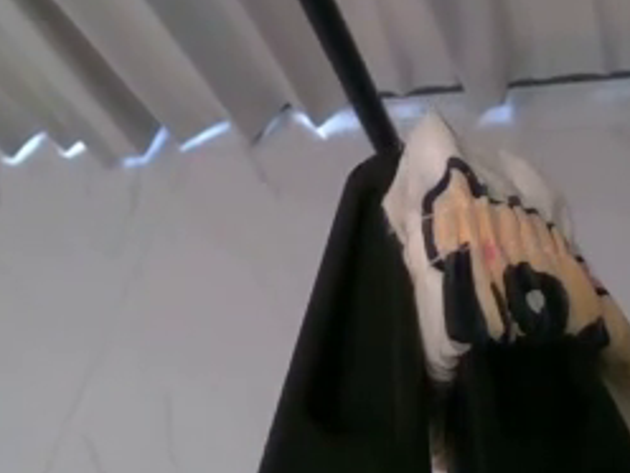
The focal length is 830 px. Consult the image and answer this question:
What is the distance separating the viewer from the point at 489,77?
162.3 cm

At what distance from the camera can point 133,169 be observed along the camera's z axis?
2.039 meters

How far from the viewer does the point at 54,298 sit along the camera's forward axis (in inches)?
74.30

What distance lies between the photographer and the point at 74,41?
1.828 meters

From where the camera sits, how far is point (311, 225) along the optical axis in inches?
66.51

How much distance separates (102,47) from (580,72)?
1014 mm

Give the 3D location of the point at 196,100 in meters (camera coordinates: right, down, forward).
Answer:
(-0.274, -0.317, 1.922)

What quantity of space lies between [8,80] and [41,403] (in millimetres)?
796

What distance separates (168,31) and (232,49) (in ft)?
0.515

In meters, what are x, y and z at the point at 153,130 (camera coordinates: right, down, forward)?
(-0.399, -0.262, 2.054)

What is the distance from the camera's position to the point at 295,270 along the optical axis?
1.633 metres

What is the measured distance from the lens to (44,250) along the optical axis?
1994 millimetres

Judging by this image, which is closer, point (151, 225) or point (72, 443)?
point (72, 443)

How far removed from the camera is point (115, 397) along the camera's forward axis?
1.646 meters

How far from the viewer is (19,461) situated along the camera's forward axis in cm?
165.2

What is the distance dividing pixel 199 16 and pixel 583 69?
78.7 centimetres

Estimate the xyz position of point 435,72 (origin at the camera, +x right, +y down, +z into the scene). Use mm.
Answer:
(252, -340, 1692)

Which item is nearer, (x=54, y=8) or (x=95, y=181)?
(x=54, y=8)

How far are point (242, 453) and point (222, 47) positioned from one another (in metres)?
0.844

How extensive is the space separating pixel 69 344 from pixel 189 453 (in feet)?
1.445
